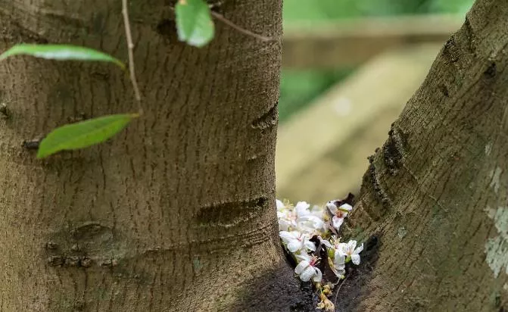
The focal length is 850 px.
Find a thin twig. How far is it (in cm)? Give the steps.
Position in the image: (235, 25)
Edges: (169, 7), (272, 40)
Size in the image = √((272 − 169)² + (40 − 7)²) = 108 px
True size ≈ 8.7 cm
Depth = focal length × true size ÷ size in the image = 850 × 8.7 ÷ 108 = 68.5 cm
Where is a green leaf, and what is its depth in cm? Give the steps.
Position in the image: (83, 133)
Edges: (38, 148), (138, 115)
Size in the image = √((138 − 38)² + (148 − 115)²) = 105 px
True size ≈ 7.8 cm
Depth = focal length × true size ÷ size in the image = 850 × 7.8 ÷ 105 = 63.1 cm
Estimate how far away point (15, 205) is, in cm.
76.9
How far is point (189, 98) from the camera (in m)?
0.73
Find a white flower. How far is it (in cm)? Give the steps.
Position in the image: (296, 241)
Edges: (278, 234), (315, 248)
Size in the image = √((315 − 278)² + (248 − 234)²) = 40 px
True size ≈ 3.9 cm
Depth = focal length × true size ÷ size in the image = 850 × 3.9 ÷ 40 = 82.9 cm
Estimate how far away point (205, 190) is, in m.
0.77
